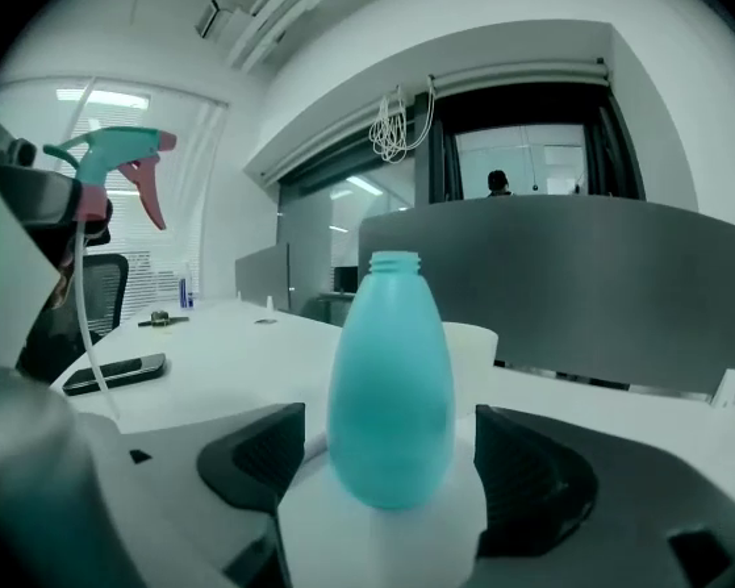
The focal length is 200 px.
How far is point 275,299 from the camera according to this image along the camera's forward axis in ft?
2.390

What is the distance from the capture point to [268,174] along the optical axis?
4.336 ft

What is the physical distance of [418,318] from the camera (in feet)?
0.276

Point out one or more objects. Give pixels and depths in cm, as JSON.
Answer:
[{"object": "bottle", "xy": [392, 393], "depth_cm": 7.5}]

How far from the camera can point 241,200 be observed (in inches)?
52.61

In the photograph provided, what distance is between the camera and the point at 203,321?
53.2cm

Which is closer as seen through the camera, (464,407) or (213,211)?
(464,407)

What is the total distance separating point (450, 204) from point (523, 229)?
11.2 centimetres

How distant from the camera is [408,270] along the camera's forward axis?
93 millimetres

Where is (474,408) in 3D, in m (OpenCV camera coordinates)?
(0.100, 0.108, 0.155)

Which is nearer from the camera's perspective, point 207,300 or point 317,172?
point 207,300

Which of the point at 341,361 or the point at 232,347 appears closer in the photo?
the point at 341,361

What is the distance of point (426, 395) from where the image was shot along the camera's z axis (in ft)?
0.250

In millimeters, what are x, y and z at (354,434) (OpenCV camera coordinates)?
(-7, 64, 78)

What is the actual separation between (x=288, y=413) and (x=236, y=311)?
830 millimetres

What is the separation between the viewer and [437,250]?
29.2cm

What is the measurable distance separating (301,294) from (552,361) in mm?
1659

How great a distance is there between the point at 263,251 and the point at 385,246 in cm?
63.9
